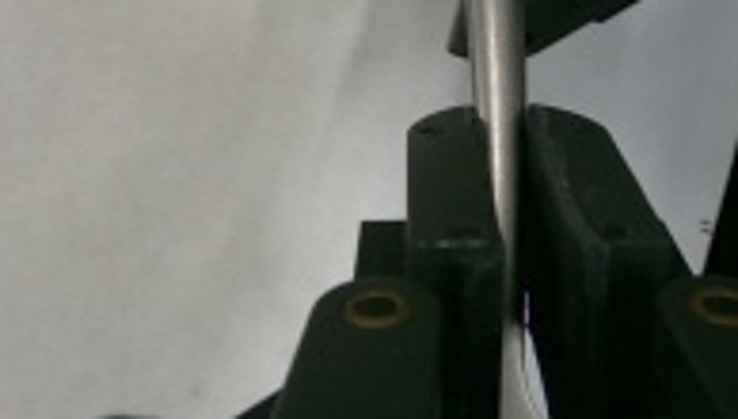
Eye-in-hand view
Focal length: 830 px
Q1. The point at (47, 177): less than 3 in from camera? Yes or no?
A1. No.

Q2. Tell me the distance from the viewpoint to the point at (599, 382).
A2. Around 2.9 in.

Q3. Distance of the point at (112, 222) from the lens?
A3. Around 6.0 in.

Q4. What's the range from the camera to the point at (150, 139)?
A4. Around 6.1 in.

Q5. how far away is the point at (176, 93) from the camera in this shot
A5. Around 6.1 in.

